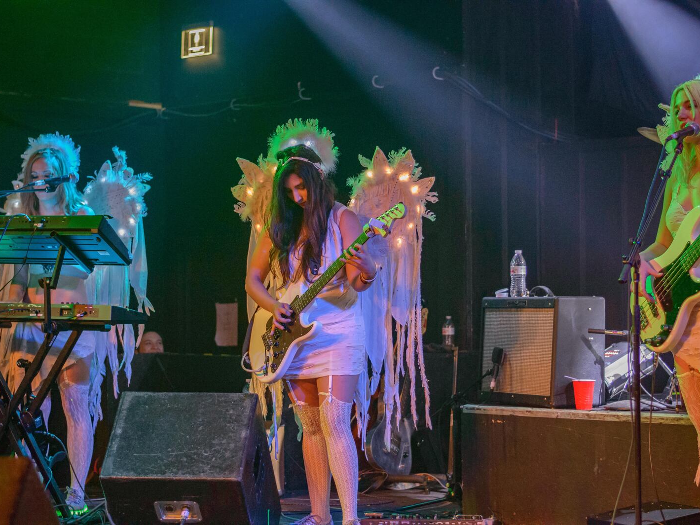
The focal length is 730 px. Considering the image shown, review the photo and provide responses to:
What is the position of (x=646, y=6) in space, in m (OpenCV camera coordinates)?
(2.28, -1.97, 5.64)

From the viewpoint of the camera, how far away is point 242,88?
24.3ft

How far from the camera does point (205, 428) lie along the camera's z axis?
129 inches

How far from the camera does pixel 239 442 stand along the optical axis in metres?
3.20

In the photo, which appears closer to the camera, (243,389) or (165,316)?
(243,389)

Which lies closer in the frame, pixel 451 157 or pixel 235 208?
pixel 235 208

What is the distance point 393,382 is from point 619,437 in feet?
4.54

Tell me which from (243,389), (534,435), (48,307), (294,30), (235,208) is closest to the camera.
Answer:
(48,307)

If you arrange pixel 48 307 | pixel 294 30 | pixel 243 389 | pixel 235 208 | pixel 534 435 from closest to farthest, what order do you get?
1. pixel 48 307
2. pixel 534 435
3. pixel 235 208
4. pixel 243 389
5. pixel 294 30

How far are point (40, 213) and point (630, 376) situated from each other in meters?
3.46

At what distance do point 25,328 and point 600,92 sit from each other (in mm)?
4561

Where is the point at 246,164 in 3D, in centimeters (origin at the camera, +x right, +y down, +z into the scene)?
(-68, -64, 478)

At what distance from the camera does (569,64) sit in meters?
6.13

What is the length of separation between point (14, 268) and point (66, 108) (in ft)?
9.78

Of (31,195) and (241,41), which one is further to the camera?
(241,41)

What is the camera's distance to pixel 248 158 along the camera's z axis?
7305 mm

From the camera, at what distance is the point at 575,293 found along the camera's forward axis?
587cm

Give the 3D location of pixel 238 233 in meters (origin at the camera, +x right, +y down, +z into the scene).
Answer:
(-1.15, -0.30, 7.46)

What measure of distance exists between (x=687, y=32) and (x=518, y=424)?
3305 mm

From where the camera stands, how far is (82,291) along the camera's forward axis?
4236mm

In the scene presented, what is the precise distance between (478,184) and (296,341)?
3.37 m

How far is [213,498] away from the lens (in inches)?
124

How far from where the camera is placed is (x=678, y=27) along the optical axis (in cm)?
543
